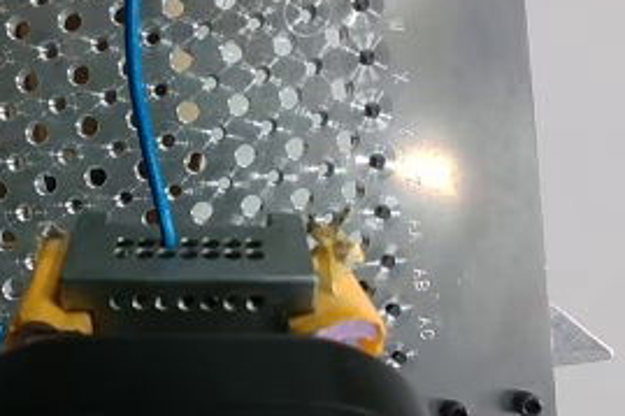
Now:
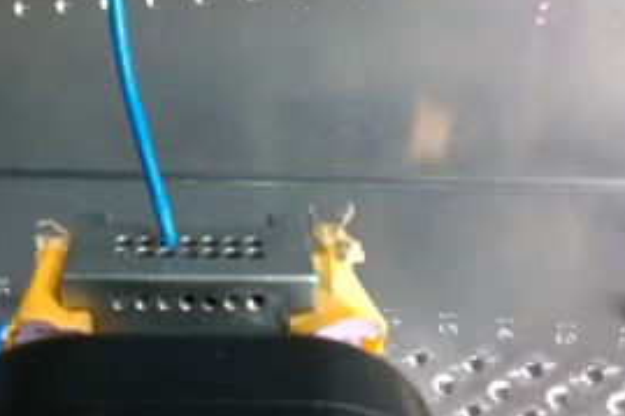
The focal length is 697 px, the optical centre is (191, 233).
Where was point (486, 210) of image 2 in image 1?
out of view
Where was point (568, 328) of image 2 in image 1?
out of view
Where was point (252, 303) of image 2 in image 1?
moved
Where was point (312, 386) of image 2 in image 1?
on the gripper
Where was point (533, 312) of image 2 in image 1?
out of view
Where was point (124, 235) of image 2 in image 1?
moved
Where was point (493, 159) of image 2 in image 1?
out of view
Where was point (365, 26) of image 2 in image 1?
out of view
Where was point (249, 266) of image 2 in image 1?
moved
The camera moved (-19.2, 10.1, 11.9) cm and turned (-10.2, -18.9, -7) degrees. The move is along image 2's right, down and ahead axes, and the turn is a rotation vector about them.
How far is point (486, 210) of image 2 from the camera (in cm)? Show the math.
Same point in image 1: out of view, so can't triangulate
Depth by eye ≈ 26.1 cm
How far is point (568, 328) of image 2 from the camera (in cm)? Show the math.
Same point in image 1: out of view, so can't triangulate
Depth by eye ≈ 26.2 cm
